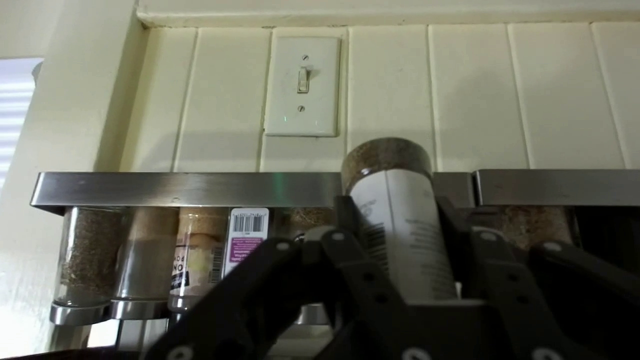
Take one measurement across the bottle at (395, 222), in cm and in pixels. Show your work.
Actual size ≈ 3.2 cm
Edge pixels: (362, 229), (438, 214)
Size in the image = sqrt((438 - 362)^2 + (229 - 214)^2) = 77 px
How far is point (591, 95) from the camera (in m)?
0.350
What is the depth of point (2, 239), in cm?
31.8
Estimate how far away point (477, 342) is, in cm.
8.3
